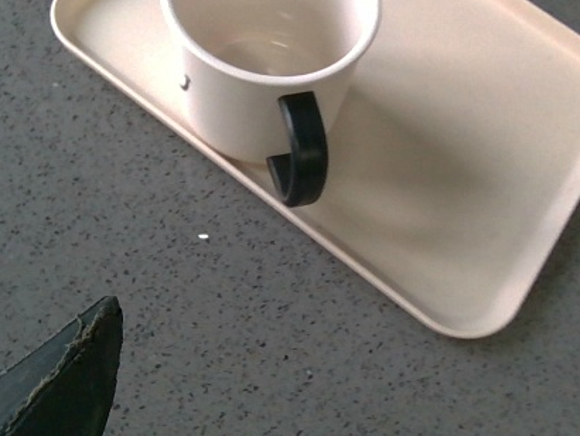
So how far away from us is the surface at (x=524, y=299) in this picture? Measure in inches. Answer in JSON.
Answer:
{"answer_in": 11.3}
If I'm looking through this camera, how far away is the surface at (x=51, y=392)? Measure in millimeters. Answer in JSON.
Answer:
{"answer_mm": 77}
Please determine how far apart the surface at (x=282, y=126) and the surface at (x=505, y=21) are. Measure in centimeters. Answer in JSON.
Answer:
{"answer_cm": 21.0}
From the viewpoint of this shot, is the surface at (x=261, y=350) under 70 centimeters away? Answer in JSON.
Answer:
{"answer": true}
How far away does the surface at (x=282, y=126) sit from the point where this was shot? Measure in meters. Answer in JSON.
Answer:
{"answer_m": 0.253}
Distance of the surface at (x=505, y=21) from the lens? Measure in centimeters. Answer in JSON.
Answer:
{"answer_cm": 36.9}
